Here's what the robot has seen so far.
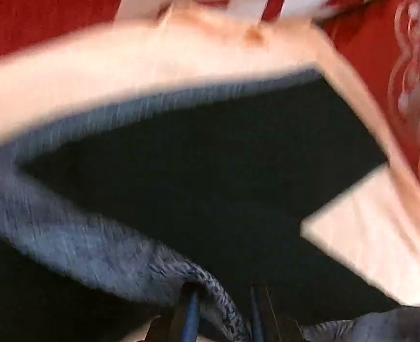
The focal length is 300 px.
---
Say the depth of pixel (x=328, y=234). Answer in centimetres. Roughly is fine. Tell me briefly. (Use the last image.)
I'd say 24 cm.

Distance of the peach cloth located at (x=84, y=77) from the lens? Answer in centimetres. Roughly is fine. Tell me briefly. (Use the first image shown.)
Around 23 cm.

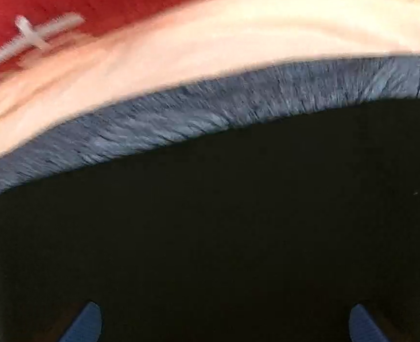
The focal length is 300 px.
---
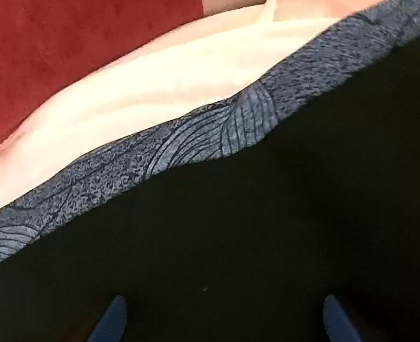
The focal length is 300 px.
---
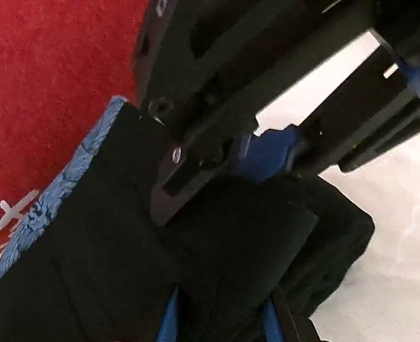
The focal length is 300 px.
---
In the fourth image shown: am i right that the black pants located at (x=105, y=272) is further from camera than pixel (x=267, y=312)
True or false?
True

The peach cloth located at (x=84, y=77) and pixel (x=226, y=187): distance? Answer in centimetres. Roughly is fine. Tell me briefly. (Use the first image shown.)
Around 15 cm.

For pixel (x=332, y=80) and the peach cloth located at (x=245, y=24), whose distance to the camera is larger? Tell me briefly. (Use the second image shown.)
The peach cloth located at (x=245, y=24), it's more distant.

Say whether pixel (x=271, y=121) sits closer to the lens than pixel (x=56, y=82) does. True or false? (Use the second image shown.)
True

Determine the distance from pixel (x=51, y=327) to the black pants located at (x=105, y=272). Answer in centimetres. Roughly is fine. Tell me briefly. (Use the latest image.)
5 cm or so.

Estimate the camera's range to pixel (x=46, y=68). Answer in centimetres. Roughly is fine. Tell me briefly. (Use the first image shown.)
Looks like 21 cm.

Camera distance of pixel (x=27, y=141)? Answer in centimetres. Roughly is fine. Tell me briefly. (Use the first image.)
Roughly 20 cm from the viewpoint.

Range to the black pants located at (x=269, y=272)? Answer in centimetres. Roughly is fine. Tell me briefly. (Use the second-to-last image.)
Looks like 11 cm.

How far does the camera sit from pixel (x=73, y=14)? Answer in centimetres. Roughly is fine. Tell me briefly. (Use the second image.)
Close to 16 cm.

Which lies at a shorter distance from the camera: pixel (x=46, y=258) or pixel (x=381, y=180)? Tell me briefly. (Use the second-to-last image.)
It's pixel (x=381, y=180).

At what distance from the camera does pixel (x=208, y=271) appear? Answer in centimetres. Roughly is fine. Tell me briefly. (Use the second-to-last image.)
It's roughly 12 cm from the lens.

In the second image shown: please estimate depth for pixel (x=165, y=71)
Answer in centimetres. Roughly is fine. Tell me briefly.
I'd say 19 cm.

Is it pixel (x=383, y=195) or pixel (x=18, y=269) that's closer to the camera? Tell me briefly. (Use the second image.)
Pixel (x=383, y=195) sits closer.

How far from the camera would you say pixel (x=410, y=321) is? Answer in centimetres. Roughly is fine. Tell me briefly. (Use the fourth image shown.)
I'd estimate 13 cm.

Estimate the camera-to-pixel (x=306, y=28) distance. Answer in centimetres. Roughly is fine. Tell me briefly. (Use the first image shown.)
Maybe 34 cm.

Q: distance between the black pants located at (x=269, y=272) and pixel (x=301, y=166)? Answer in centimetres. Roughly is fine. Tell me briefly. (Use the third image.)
Straight line: 4 cm.

